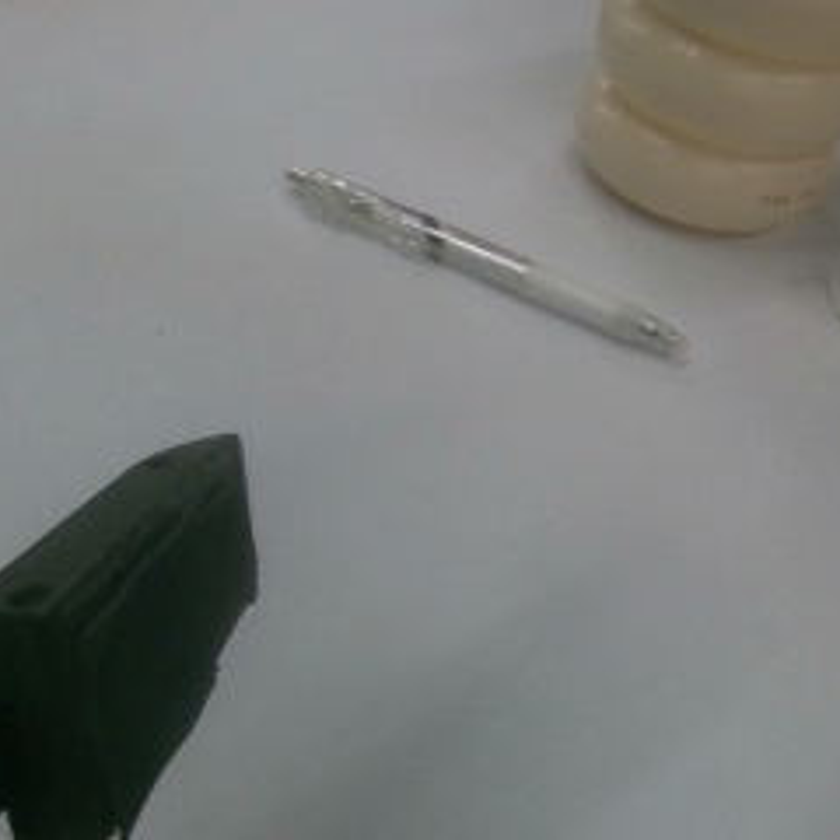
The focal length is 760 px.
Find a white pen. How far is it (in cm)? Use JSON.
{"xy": [397, 225], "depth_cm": 25.4}
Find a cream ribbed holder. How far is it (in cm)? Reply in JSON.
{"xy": [733, 85], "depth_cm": 24.3}
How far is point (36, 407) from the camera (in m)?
0.186
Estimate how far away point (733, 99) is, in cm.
24.5
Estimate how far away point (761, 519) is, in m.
0.197
